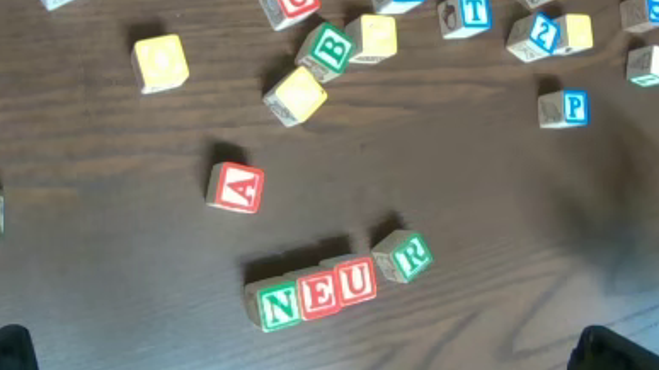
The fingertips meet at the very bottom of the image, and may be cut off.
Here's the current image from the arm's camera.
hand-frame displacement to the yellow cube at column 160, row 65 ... 3.5 in left, 1.2 in down, 11.0 in forward
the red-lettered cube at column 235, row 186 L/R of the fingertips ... Left
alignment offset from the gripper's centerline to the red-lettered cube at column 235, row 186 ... 1.7 in left, 4.2 in down
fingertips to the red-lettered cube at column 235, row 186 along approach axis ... 10.2 in
